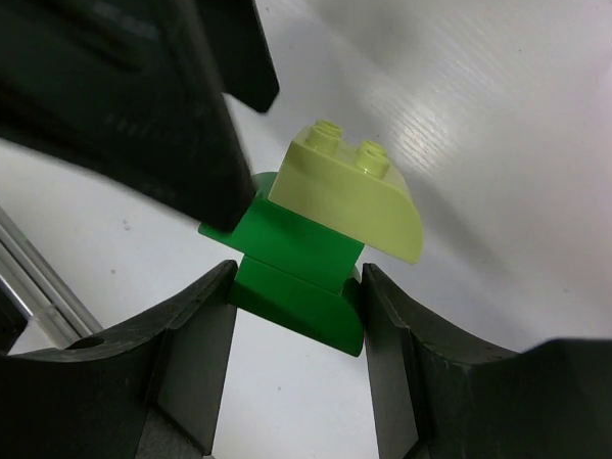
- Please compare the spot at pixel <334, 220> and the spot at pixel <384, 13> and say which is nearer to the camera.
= spot at pixel <334, 220>
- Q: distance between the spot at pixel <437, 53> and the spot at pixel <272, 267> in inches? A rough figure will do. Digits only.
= 7
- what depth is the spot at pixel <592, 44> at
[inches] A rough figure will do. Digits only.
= 8
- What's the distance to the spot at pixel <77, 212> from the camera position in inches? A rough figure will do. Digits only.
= 13
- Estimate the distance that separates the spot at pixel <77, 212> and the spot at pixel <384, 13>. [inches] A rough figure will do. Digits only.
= 11
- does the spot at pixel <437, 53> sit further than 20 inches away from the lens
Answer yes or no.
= No
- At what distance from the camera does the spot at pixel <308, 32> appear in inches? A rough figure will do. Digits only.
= 10
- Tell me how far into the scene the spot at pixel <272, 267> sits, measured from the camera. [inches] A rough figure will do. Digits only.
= 5
